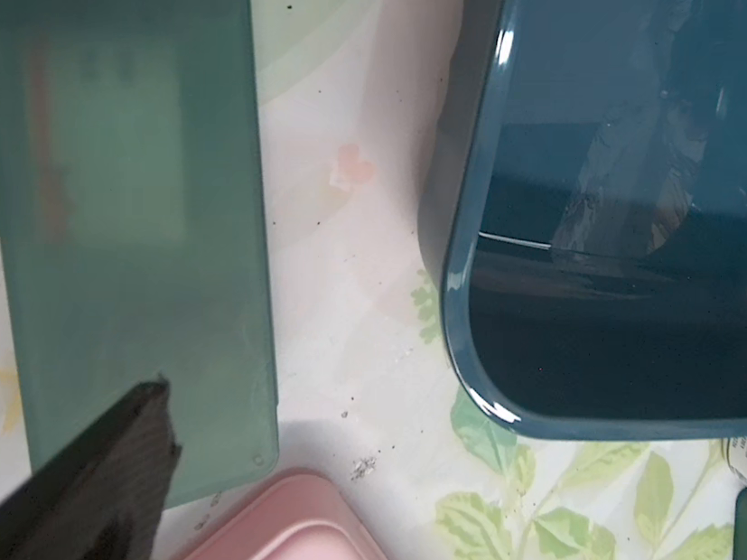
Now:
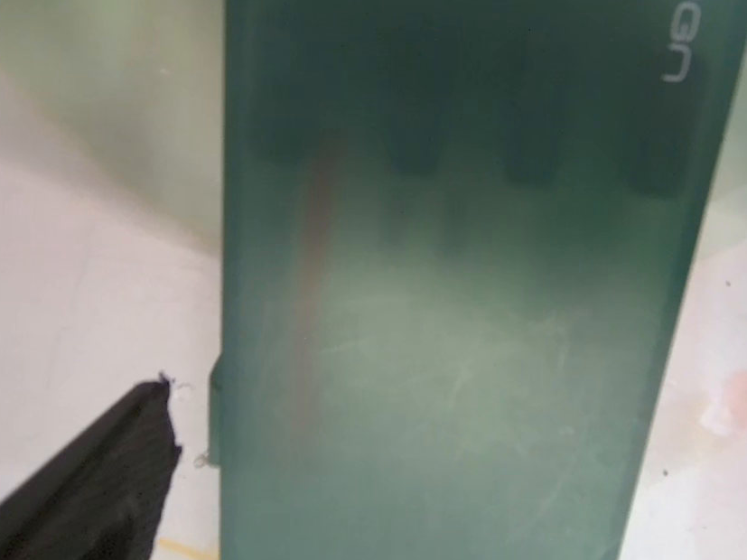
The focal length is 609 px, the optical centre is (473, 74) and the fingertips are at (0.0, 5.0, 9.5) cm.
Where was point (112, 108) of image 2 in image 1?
out of view
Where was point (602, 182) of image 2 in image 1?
[194, 14]
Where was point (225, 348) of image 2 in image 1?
out of view
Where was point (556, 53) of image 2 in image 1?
out of view
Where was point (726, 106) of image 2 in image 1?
out of view
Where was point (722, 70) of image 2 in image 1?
out of view
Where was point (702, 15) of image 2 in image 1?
out of view
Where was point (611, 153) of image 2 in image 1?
out of view
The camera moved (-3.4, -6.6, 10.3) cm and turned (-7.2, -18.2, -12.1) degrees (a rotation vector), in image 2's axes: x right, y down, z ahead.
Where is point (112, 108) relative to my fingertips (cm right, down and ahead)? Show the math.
In image 1: out of view, so can't triangulate
Estimated depth ~ 10.6 cm
Right of the camera = (x - centre x) * depth / focal length = (112 - 473) * 10.6 / 609 = -6.3 cm
Down from the camera = (y - centre y) * depth / focal length = (108 - 74) * 10.6 / 609 = 0.6 cm
From the fingertips = (right, down, depth) - fingertips = (-6.3, 0.6, 10.6) - (0.0, 5.0, 9.5) = (-6.3, -4.4, 1.1) cm
Between the fingers? no
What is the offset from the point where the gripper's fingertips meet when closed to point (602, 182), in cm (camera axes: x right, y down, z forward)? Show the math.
In image 1: (194, 14)
Lens distortion: small
With the camera's turn undone = (194, 14) rotated by (7.2, 18.2, 12.1) degrees = (424, -91)
Parallax in y = -91 - 182 = -273 px
Pixels from centre = -91 - 74 = -165 px
Depth = (focal length * move down - pixels from centre * move ahead) / parallax = (609 * (-6.6) - (-165) * 10.3) / (-273) = (-4019.4 - (-1699.5)) / (-273) = -2319.9 / (-273) = 8.5 cm
Right of the camera = (x - centre x) * depth / focal length = (602 - 473) * 8.5 / 609 = 1.8 cm
Down from the camera = (y - centre y) * depth / focal length = (182 - 74) * 8.5 / 609 = 1.5 cm
From the fingertips = (right, down, depth) - fingertips = (1.8, 1.5, 8.5) - (0.0, 5.0, 9.5) = (1.8, -3.5, -1.0) cm
Between the fingers? no
